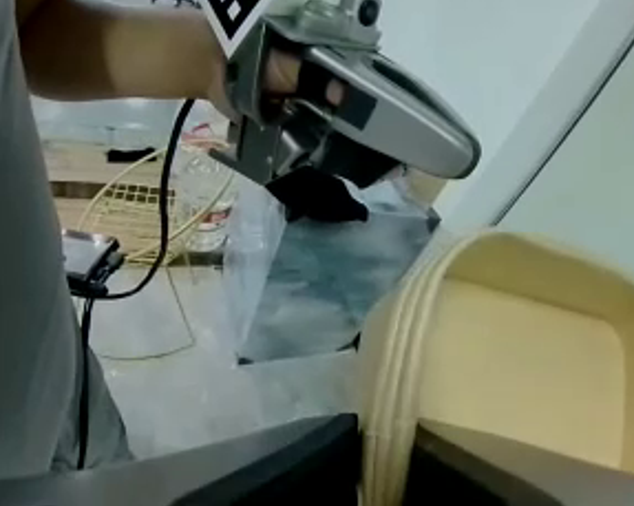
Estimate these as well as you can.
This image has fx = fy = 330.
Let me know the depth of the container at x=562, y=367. 13.1 centimetres
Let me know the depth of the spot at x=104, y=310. 130.3 centimetres
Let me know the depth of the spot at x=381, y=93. 17.1 centimetres
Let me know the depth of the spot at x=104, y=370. 113.7 centimetres
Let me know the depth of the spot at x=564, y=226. 88.0 centimetres
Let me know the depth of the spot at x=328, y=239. 94.4 centimetres
